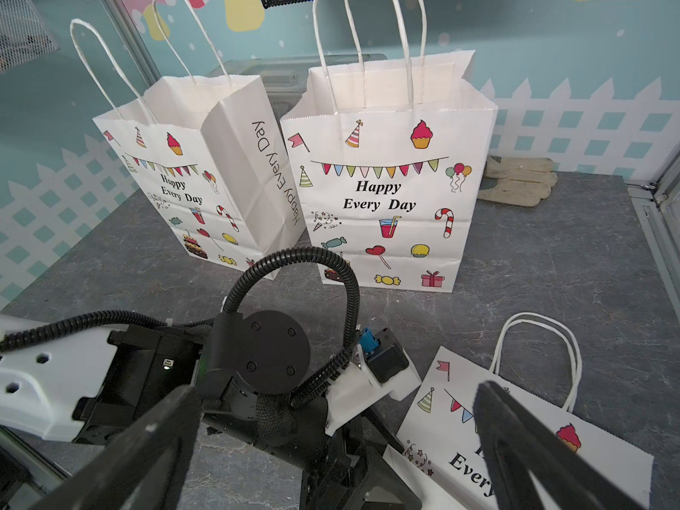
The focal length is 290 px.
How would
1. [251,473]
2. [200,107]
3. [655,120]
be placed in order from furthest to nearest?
[655,120]
[200,107]
[251,473]

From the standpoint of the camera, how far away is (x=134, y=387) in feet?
0.65

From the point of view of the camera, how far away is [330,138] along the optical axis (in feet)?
0.98

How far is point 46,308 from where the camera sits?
55.6 cm

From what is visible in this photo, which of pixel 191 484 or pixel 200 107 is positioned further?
pixel 200 107

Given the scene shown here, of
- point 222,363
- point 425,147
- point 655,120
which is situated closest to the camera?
point 222,363

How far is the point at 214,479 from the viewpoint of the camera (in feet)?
1.12

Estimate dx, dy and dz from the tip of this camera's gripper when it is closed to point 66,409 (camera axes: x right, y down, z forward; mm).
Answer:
(-161, 37, 71)

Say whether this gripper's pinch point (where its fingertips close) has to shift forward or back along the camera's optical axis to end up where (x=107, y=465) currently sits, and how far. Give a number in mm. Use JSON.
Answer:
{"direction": "back", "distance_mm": 35}

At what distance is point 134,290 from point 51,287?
0.698 feet

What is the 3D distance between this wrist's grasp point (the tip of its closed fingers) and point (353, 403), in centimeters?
15.7

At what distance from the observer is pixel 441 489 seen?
0.29 m

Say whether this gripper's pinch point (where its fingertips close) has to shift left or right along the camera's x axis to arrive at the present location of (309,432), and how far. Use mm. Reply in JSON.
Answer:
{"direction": "left", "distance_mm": 24}

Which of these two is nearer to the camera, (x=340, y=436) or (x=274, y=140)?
(x=340, y=436)

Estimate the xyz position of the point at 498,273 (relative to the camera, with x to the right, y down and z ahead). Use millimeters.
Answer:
(252, 26, 459)

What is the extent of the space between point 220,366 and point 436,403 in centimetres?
27.8

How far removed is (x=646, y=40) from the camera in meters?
0.43

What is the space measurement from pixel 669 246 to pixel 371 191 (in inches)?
20.39

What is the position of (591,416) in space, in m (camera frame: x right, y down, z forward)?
(0.283, 0.170, 0.332)

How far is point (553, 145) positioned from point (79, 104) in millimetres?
1076

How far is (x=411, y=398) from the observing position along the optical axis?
0.37 metres

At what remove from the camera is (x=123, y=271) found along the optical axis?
58.9cm

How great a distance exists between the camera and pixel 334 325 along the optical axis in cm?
44.4

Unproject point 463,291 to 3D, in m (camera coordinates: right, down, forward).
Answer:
(0.191, 0.052, 0.448)

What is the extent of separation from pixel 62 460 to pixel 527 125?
3.015 feet

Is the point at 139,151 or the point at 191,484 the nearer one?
the point at 191,484

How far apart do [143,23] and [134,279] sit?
2.055 feet
